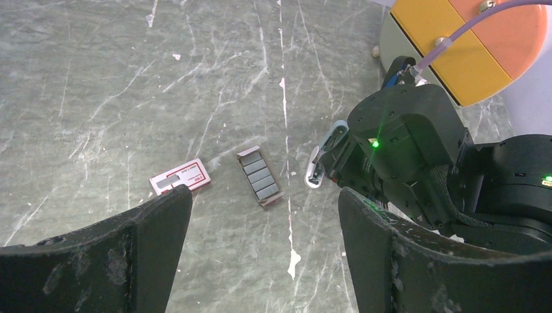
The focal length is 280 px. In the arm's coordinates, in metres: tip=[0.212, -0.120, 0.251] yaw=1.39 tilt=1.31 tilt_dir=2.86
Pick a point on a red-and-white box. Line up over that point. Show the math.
Red-and-white box: at (189, 174)
Spot straight below the gripper: (204, 241)
Offset right in the picture ≈ -0.031 m
Offset up in the picture ≈ 0.082 m
Picture right, in the arm's axes = (cos(yaw), sin(yaw)) = (cos(1.39), sin(1.39)) = (0.180, 0.984)
Picture up, in the arm's axes = (-sin(yaw), cos(yaw)) = (-0.984, 0.180)
Move = offset right · picture right + offset up · picture up = -0.031 · (0.180, 0.984) + 0.082 · (-0.984, 0.180) = (-0.086, -0.016) m
Goal = tip + move = (0.212, -0.120) + (-0.086, -0.016) = (0.126, -0.136) m
Length of the move = √((-0.086)² + (-0.016)²) = 0.087 m
Lined up before the move (within 0.02 m)? 0.087 ≥ 0.02, so no
